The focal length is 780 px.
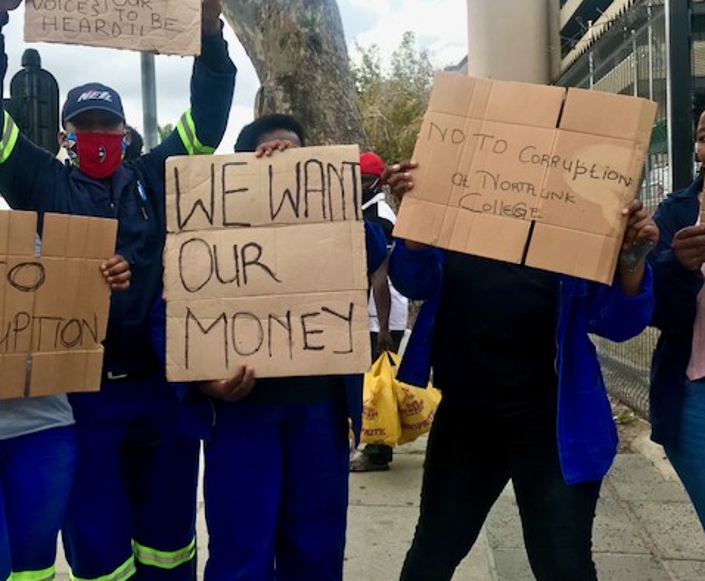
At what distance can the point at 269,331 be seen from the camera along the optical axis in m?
2.29

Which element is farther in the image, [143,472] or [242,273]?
[143,472]

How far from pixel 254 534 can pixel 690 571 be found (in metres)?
2.30

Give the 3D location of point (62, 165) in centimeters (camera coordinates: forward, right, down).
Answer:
(281, -107, -46)

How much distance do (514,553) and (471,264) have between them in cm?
200

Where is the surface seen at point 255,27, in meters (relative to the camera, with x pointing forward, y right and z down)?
(7.74, -0.97, -2.66)

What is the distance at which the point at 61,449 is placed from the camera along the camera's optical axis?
227 centimetres

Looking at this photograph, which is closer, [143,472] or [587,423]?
[587,423]

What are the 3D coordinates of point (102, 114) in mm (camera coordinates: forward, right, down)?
(2733, -895, -631)

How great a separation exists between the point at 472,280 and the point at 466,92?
0.58 metres

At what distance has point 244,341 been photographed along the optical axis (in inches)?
89.8

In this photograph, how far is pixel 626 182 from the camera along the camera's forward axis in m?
2.18

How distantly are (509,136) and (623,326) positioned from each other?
25.2 inches

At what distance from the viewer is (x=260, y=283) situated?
2301 mm

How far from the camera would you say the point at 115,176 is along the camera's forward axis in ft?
9.23

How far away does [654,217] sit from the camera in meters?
2.58

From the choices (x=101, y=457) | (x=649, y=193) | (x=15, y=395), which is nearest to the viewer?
(x=15, y=395)

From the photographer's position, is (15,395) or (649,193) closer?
(15,395)

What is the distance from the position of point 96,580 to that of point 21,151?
5.00ft

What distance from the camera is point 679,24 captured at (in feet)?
16.0

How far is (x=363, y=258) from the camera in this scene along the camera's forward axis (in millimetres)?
2307

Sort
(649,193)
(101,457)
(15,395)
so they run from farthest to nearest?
1. (649,193)
2. (101,457)
3. (15,395)

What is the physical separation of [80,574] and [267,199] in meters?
1.49
